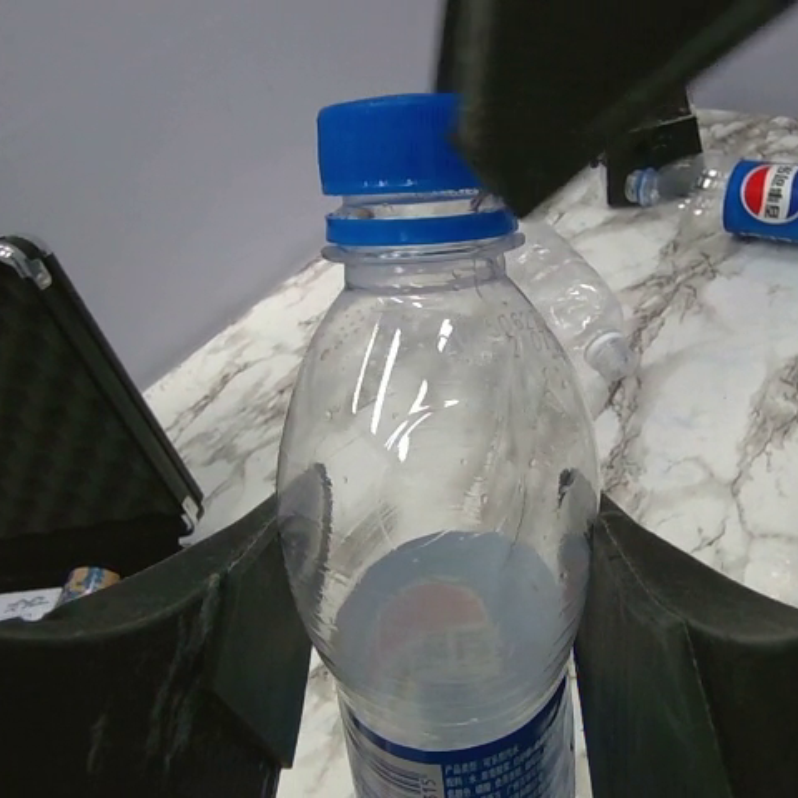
What's the grasp width for the blue cap?
-> 1.2 centimeters.
I need to know which is nearer the camera, the blue cap or the blue label located at (x=775, y=200).
(a) the blue cap
(b) the blue label
-> (a)
The blue cap located at (x=383, y=145) to the blue label located at (x=775, y=200), how far?
(a) 31.4 centimeters
(b) 48.7 centimeters
(c) 75.4 centimeters
-> (b)
